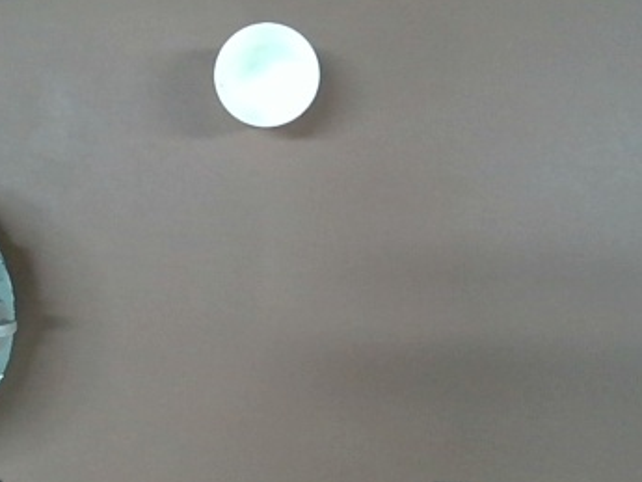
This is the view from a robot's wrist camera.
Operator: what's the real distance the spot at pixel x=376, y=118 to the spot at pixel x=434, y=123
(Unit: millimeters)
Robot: 50
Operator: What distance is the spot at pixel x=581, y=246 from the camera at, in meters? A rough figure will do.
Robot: 0.65
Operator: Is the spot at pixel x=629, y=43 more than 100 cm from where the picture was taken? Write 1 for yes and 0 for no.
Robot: 0
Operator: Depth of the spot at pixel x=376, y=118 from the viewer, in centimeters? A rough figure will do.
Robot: 63
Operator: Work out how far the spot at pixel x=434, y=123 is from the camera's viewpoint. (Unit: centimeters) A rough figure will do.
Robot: 63
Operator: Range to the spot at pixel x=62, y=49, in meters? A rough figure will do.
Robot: 0.60
